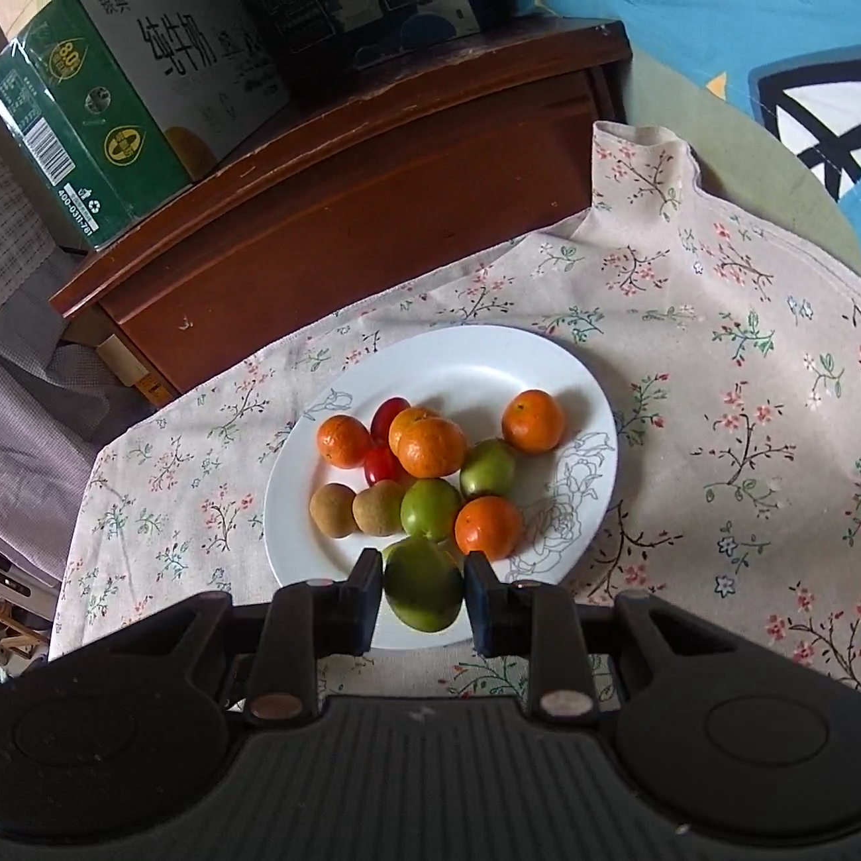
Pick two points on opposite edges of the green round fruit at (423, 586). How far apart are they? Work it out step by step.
Physical size ≈ 2.7 cm
Opposite edges: (423, 538), (423, 632)
Apparent size = 632 - 538 = 94 px
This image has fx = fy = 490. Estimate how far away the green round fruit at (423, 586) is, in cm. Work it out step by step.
Depth = focal length * physical size / apparent size = 490 * 2.7 / 94 = 14.1 cm
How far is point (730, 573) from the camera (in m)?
0.17
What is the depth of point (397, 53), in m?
0.40
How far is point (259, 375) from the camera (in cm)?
39.2
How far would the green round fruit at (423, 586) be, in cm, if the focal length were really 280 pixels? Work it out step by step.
Depth = focal length * physical size / apparent size = 280 * 2.7 / 94 = 8.0 cm
